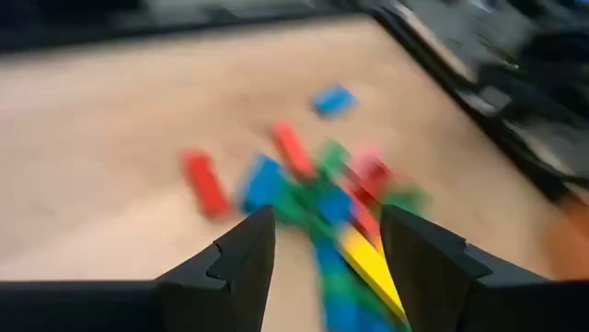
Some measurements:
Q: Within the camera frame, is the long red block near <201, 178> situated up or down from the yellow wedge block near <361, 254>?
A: up
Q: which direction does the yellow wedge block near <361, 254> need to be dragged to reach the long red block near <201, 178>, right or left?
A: left
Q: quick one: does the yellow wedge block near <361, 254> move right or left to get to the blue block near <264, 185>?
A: left
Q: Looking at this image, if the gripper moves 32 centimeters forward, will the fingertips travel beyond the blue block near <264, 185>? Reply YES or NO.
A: YES.
